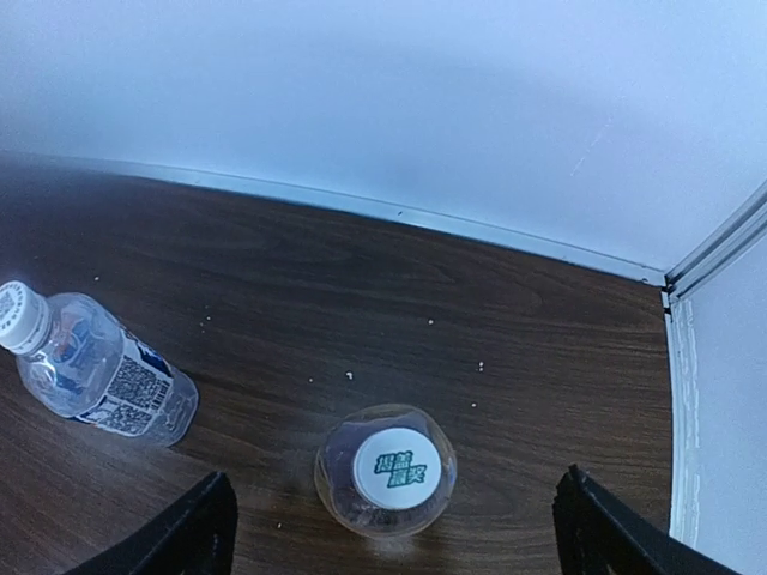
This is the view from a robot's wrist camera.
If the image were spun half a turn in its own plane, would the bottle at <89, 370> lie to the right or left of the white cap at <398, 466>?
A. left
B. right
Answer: B
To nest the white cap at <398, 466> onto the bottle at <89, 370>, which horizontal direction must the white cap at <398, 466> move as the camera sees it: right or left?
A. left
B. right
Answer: A
